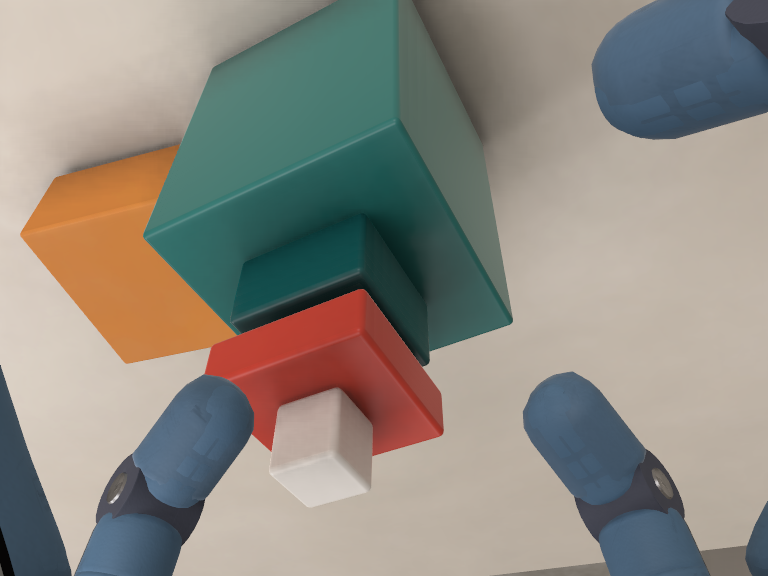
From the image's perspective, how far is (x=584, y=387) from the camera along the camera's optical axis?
14.4cm

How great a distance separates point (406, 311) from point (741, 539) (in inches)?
22.41

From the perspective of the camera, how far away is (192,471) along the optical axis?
0.464ft

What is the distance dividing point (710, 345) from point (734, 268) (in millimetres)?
69

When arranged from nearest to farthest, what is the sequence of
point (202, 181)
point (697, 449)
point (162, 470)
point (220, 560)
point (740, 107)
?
point (740, 107)
point (162, 470)
point (202, 181)
point (697, 449)
point (220, 560)

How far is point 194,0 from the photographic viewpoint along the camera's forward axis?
0.315m

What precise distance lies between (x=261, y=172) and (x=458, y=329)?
9.7 cm

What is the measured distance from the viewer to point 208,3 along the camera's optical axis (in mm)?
315

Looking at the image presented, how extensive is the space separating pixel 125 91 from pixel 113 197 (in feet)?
0.178

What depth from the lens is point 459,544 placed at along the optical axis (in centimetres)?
65.8

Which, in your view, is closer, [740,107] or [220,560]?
[740,107]

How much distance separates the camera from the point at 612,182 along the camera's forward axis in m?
0.379

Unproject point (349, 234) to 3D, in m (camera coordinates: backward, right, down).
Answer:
(-0.226, -0.011, -0.017)

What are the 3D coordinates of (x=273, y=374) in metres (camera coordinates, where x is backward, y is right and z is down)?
(-0.200, -0.032, 0.025)

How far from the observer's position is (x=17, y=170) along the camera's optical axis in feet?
1.239

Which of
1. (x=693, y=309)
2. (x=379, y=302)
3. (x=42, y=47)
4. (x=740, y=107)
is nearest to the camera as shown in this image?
(x=740, y=107)

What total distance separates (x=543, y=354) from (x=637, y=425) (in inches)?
4.53

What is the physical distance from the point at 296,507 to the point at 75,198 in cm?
36.6

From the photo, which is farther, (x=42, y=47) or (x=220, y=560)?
(x=220, y=560)

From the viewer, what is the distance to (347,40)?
27.3 cm

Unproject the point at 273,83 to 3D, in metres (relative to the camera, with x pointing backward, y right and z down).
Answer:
(-0.280, -0.044, -0.082)

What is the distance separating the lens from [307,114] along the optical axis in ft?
0.797

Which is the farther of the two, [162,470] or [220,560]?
[220,560]
